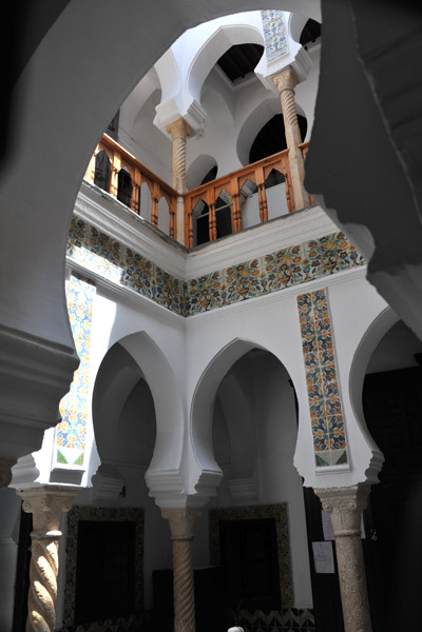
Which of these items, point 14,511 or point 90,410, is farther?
point 14,511

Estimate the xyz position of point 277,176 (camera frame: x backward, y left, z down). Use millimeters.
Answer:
(-9914, -1134, -2366)

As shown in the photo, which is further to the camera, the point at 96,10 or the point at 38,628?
the point at 38,628

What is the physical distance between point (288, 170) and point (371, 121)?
5457mm

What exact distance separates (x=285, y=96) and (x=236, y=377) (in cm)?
369

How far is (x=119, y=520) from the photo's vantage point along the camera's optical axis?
7.39 metres

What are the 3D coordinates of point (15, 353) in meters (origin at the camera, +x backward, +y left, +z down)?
(-1.86, 0.62, 0.12)

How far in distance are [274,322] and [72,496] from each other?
2479mm

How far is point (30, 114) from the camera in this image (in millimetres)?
1824

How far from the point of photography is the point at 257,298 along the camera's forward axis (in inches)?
231

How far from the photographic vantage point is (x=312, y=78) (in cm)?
903

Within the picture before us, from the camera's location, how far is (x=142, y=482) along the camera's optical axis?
7988 mm

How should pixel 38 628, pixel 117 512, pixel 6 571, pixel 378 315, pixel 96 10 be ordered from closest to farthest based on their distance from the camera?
pixel 96 10 → pixel 38 628 → pixel 378 315 → pixel 6 571 → pixel 117 512

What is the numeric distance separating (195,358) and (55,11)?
467cm

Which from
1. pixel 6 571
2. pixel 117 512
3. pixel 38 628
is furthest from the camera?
pixel 117 512

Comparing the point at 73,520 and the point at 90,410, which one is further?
the point at 73,520

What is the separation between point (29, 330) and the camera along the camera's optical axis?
1.89 meters

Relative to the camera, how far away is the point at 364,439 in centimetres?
495

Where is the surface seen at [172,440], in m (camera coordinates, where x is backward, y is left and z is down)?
(-5.82, 0.38, 1.24)

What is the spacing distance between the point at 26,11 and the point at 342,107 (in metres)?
1.11

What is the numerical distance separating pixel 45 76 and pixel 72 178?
0.35 meters

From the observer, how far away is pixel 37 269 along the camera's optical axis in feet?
6.41

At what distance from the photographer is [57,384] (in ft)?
6.64
